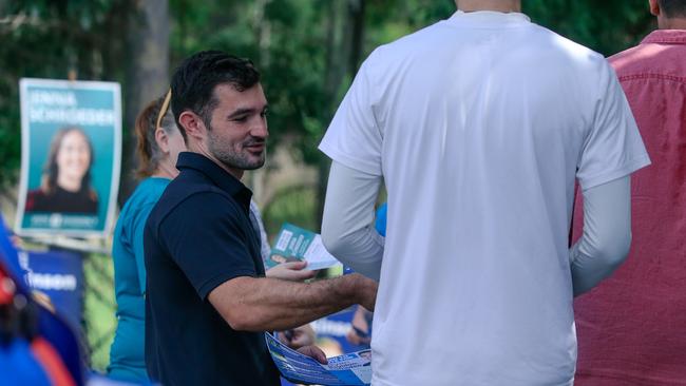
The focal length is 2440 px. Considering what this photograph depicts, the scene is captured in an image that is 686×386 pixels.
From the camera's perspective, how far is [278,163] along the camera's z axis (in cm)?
2881

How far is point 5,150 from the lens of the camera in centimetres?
2205

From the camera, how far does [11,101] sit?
2356cm

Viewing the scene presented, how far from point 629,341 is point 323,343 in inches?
363

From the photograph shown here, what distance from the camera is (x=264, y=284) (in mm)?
5781

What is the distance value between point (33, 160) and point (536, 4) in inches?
153

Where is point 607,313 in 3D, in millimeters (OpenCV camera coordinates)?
(667, 305, 6148)

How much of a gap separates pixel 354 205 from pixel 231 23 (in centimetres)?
3863

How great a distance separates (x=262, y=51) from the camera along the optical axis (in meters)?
26.4

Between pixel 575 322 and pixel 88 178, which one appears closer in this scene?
pixel 575 322

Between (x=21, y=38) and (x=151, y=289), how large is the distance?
53.2ft

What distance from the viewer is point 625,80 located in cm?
618

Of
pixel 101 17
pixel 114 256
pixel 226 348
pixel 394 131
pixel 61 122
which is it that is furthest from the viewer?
pixel 101 17

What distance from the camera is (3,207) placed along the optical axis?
29203 mm

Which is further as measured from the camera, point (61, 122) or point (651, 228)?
point (61, 122)

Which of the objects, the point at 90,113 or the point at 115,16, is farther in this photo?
the point at 115,16

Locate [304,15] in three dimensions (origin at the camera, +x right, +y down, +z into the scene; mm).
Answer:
(-503, -2320, 31812)

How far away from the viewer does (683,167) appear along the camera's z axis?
602 cm

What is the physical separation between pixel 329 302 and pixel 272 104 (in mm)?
19837

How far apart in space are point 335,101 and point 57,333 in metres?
21.7

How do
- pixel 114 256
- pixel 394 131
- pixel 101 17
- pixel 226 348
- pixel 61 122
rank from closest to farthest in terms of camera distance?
pixel 394 131, pixel 226 348, pixel 114 256, pixel 61 122, pixel 101 17

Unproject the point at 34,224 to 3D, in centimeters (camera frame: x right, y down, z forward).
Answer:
(-206, 21, 1623)

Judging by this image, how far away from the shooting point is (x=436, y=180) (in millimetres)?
5086
